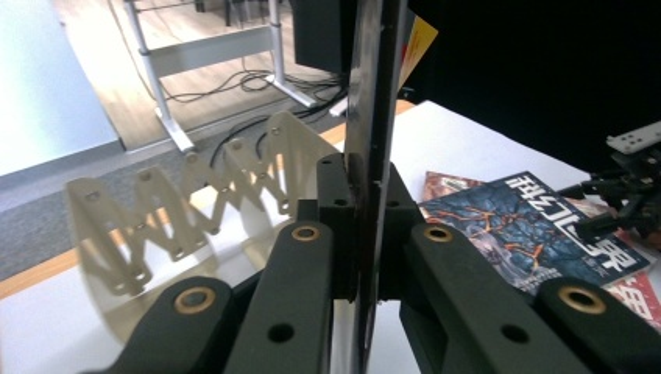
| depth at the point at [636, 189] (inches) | 15.9 |
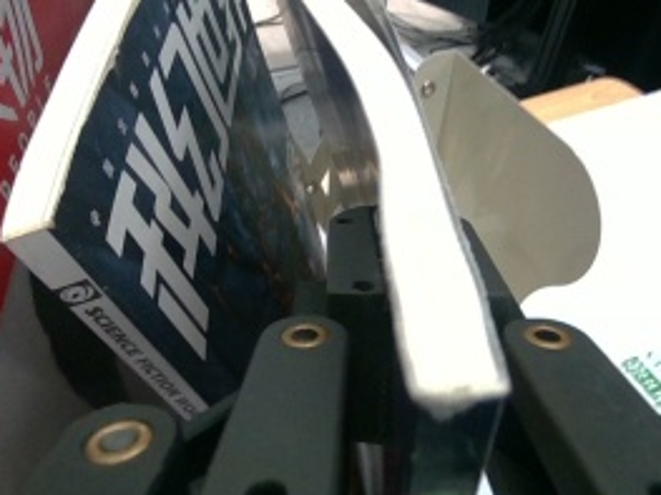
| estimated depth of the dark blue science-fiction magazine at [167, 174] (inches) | 4.6 |
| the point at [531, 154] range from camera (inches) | 10.4 |
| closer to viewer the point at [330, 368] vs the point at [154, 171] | point at [330, 368] |
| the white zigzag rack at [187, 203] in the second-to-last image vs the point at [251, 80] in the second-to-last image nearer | white zigzag rack at [187, 203] in the second-to-last image |
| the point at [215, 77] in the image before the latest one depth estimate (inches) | 94.0 |
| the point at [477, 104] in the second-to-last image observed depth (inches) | 60.4 |
